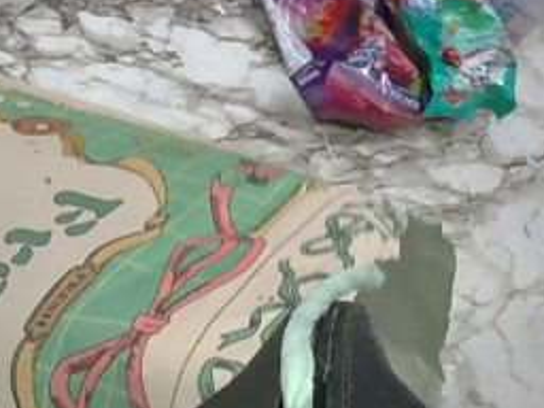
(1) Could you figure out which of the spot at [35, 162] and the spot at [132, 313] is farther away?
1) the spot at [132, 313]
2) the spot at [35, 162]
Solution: 2) the spot at [35, 162]
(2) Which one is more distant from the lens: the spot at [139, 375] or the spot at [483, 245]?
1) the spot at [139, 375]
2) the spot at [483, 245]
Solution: 2) the spot at [483, 245]
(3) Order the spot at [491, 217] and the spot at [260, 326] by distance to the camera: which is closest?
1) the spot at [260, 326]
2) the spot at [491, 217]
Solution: 1) the spot at [260, 326]
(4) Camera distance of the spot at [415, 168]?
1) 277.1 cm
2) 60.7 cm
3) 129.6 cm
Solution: 2) 60.7 cm
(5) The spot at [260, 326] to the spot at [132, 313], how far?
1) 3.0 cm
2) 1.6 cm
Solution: 1) 3.0 cm
